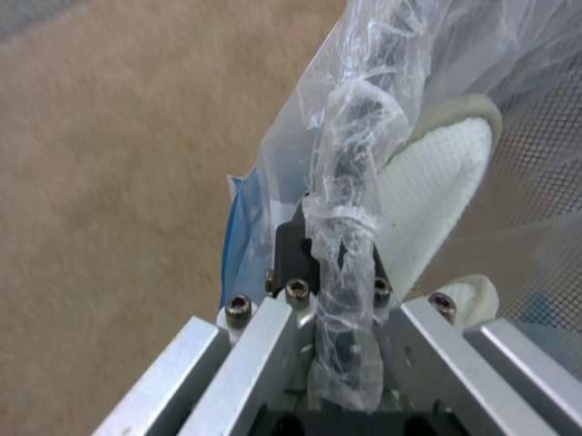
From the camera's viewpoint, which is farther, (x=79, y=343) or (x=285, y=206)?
(x=79, y=343)

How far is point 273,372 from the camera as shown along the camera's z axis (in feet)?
0.25

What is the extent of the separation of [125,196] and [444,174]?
0.43 meters

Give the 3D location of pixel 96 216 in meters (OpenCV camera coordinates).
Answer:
(-0.275, -0.005, 0.411)

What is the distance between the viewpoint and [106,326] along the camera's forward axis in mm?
363

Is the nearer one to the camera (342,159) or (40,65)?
(342,159)

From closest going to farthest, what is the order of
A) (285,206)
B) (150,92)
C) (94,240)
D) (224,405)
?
(224,405) → (285,206) → (94,240) → (150,92)

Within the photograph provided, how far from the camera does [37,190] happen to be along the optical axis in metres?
0.40

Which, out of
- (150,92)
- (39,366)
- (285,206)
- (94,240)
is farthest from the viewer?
(150,92)

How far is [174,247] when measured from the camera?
42.7 cm

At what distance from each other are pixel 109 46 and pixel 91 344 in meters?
0.41

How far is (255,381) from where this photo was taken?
6.7cm

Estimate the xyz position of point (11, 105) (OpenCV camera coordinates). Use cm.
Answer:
(-42.1, -13.1, 43.7)

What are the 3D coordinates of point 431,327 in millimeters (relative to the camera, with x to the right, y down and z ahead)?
(39, 22, 81)

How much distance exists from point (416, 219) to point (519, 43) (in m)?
0.09

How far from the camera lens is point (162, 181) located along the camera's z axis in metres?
0.46

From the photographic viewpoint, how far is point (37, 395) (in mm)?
319

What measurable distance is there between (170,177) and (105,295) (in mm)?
162

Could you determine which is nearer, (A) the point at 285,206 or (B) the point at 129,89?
(A) the point at 285,206

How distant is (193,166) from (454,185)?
0.42m

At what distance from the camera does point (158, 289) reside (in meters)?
0.40

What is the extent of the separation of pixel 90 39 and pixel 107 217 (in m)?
0.29

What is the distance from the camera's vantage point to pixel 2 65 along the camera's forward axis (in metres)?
0.46
